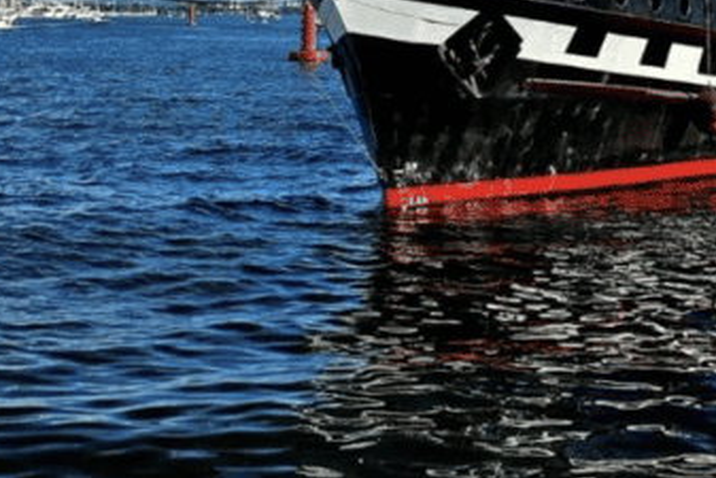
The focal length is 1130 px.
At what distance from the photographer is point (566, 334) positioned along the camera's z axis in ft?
36.0

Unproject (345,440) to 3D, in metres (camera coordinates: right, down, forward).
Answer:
(-0.08, 1.40, 8.13)

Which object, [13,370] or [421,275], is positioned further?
[421,275]

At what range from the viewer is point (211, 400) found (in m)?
9.11

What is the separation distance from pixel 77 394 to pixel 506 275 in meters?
6.03

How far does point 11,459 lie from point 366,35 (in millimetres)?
11093

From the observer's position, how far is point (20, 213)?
19066mm

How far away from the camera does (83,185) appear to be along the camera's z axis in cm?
2245

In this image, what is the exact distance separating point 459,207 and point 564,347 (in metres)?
8.36

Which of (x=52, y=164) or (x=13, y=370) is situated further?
(x=52, y=164)

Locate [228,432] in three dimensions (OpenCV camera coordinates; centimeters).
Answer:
(-91, 136, 832)

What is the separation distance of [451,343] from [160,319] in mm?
3096

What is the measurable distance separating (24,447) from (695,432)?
184 inches

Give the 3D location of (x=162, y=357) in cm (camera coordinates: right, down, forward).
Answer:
(-172, 104, 1037)

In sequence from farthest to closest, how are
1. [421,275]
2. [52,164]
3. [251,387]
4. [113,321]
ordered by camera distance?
[52,164], [421,275], [113,321], [251,387]

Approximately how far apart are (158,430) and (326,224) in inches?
393

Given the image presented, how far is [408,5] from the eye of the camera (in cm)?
1750

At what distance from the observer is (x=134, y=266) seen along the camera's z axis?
14770 mm

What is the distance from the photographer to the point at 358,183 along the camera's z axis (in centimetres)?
2317

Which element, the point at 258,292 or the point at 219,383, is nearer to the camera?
the point at 219,383

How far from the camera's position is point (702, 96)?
67.6 ft

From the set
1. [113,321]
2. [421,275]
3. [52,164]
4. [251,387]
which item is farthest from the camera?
[52,164]

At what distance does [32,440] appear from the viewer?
26.9 feet
